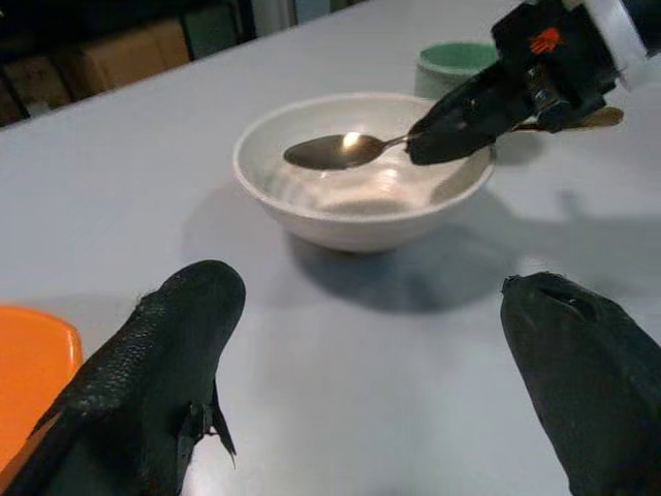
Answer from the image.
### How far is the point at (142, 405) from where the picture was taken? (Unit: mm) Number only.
60

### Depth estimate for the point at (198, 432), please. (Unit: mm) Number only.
78

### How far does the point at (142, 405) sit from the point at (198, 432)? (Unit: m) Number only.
0.022

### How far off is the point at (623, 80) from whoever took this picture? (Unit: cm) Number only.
18.8

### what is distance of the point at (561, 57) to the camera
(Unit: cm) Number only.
18.8

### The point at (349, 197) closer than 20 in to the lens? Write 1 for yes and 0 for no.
1

